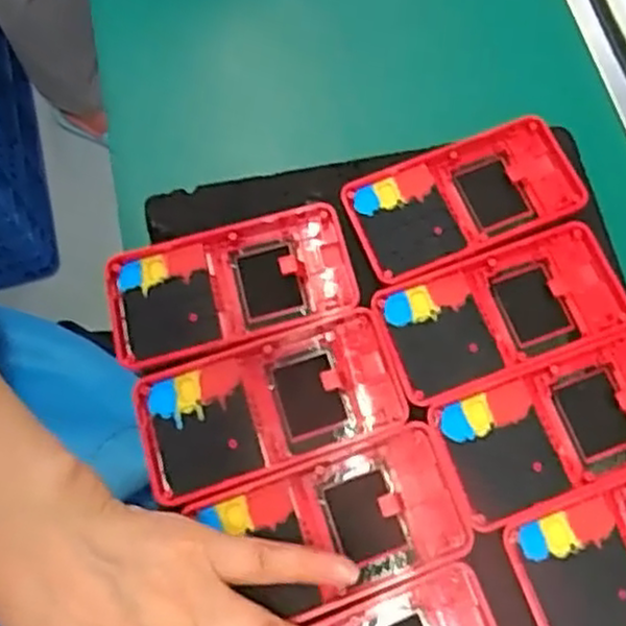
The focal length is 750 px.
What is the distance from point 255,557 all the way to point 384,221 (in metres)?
0.178

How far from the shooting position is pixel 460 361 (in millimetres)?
366

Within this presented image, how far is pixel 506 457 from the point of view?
0.353 metres

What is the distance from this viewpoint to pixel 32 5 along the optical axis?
103.0cm

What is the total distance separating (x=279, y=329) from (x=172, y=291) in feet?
0.194

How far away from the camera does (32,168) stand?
1217 mm

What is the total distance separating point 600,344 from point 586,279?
40 millimetres

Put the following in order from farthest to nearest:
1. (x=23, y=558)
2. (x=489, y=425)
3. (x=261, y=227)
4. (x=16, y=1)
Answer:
(x=16, y=1), (x=261, y=227), (x=489, y=425), (x=23, y=558)

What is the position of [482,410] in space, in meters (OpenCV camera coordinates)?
(0.082, 0.046, 0.360)

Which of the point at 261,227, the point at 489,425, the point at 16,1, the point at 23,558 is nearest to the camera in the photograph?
the point at 23,558

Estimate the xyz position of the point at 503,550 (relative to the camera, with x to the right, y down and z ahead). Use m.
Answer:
(0.086, 0.106, 0.341)

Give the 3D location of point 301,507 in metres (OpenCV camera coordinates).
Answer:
(-0.005, 0.089, 0.355)

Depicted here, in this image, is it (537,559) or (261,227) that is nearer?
(537,559)

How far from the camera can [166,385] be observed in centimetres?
36.9

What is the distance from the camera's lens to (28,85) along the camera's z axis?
1275 millimetres

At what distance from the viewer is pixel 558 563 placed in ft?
1.105

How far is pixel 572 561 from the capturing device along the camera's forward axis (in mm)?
336

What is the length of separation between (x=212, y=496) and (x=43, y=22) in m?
0.923

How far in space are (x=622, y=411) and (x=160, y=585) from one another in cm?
22.6

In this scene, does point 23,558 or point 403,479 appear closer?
point 23,558

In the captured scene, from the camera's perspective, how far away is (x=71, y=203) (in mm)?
1424

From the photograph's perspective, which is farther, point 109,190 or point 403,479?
point 109,190

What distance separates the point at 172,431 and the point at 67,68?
36.31 inches
